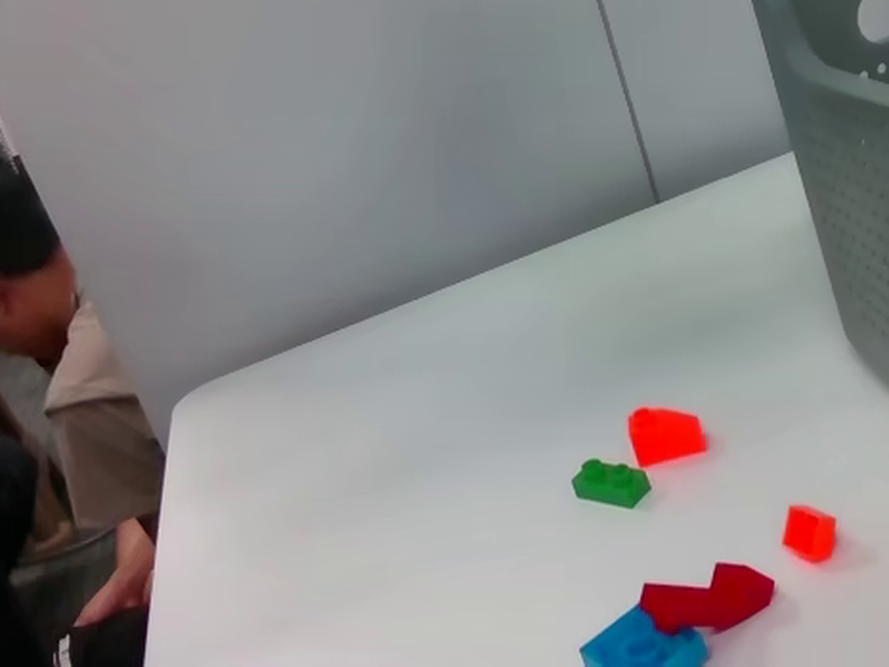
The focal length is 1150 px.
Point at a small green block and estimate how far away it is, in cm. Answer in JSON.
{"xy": [614, 484], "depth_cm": 51.1}
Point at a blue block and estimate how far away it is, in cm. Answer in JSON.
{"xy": [635, 629], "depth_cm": 41.3}
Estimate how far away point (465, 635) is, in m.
0.462
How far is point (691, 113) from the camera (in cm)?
87.6
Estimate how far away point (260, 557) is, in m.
0.562
